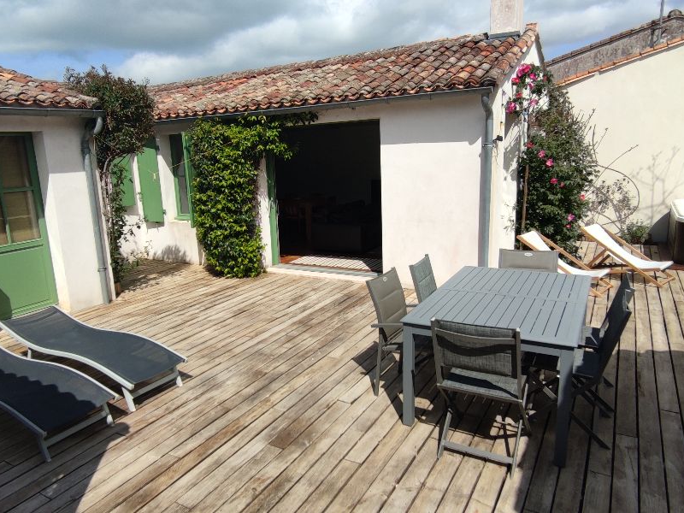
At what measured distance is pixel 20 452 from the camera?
341cm

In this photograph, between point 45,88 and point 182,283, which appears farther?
point 182,283

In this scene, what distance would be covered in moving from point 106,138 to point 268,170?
2.51 meters

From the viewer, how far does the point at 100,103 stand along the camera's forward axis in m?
6.23

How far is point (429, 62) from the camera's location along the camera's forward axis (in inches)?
286

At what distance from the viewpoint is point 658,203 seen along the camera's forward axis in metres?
10.3

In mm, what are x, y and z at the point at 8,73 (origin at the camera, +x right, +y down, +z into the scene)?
(-3961, -2179, 5937)

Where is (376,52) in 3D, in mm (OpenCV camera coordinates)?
(546, -3338, 8607)

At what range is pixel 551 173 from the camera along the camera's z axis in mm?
8005

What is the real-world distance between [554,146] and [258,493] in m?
6.83

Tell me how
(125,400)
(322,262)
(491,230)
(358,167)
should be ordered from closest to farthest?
(125,400) < (491,230) < (322,262) < (358,167)

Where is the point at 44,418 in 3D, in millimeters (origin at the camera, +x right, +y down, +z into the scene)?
(-1967, 1071, 3320)

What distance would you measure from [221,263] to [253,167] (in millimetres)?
1617

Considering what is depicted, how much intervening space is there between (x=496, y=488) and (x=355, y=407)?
123 cm

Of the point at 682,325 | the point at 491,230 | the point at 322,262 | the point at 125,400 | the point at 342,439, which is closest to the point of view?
the point at 342,439

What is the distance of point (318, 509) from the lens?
113 inches

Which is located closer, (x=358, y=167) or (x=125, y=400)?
(x=125, y=400)

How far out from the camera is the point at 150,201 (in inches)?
357

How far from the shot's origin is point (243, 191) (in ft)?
26.0

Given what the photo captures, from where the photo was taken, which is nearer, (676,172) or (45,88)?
(45,88)

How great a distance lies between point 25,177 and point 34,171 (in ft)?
0.43

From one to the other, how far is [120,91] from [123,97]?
0.30ft

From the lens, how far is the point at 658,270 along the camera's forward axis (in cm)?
764
